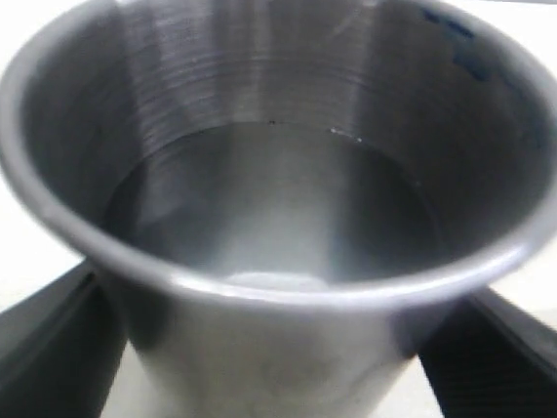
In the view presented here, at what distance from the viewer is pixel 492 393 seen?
8.9 cm

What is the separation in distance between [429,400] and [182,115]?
0.131m

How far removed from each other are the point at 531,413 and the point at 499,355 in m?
0.010

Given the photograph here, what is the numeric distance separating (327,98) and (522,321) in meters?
0.072

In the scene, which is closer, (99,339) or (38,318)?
(38,318)

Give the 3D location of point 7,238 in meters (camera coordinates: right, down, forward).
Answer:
(-0.112, 0.012, 0.202)

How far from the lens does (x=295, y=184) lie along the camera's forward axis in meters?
0.143

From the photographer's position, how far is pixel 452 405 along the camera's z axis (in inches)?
4.08

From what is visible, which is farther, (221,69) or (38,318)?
(221,69)

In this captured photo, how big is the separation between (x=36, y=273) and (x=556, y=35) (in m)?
0.425

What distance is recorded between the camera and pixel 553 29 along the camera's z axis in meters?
0.407

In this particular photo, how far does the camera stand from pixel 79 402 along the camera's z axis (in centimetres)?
9.6

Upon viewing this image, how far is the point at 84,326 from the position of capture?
0.095 metres

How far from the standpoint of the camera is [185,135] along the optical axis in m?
0.128

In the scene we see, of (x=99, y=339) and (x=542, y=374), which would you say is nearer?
(x=542, y=374)

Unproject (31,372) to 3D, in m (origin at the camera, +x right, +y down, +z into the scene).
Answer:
(-0.038, 0.025, 0.076)

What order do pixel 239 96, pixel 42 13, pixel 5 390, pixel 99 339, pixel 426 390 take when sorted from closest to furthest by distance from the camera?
pixel 5 390
pixel 99 339
pixel 239 96
pixel 426 390
pixel 42 13

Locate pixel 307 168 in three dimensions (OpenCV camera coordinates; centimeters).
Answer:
(0.9, -1.2, 14.0)

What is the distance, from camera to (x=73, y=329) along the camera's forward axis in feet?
0.293

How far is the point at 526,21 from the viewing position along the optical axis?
0.414m

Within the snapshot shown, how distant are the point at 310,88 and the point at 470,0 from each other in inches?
15.49

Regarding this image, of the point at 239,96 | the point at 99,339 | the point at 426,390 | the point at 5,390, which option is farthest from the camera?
the point at 426,390

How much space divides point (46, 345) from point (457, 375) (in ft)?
0.254
